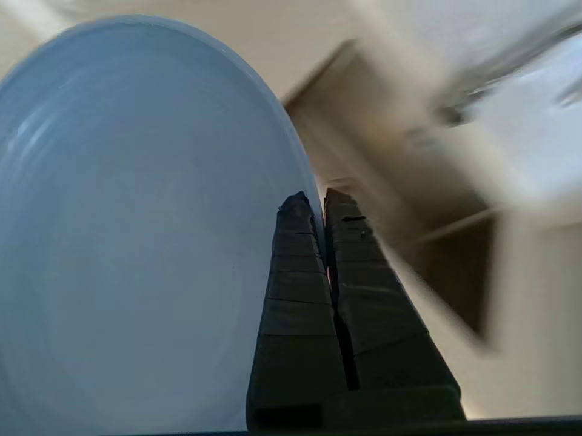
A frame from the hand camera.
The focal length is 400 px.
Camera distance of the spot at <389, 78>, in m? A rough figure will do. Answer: The spot at <389, 78> sits about 0.81 m away.
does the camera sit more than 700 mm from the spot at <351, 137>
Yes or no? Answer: Yes.
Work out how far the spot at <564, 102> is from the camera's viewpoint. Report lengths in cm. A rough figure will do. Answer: About 77 cm from the camera.
